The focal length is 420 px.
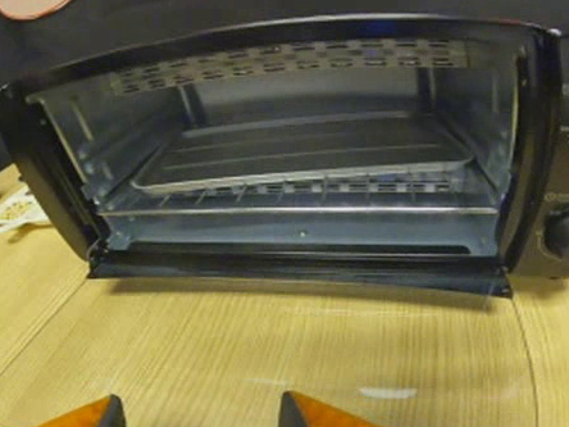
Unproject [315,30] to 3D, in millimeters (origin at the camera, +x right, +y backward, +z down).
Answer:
(19, -185, -101)

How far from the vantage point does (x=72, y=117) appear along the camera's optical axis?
26.9 cm

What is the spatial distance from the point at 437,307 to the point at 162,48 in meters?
0.24

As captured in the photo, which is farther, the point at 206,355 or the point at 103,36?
the point at 103,36

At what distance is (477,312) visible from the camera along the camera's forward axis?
0.822 ft

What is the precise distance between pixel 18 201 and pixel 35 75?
1.237ft

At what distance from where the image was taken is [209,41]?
0.19 meters

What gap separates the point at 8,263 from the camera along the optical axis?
0.38 m

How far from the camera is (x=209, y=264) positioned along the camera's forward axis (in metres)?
0.29

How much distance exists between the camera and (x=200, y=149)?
0.39 m

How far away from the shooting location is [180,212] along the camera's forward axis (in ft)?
0.97

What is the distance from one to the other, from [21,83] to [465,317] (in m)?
0.33

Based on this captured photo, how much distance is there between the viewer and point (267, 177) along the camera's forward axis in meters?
0.31

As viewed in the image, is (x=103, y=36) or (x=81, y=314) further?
(x=103, y=36)

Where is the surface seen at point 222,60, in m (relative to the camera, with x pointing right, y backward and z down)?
(-0.029, -0.208, -0.094)

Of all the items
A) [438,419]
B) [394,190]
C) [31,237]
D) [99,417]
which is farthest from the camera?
[31,237]

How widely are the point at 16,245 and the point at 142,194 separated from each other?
23.1 cm
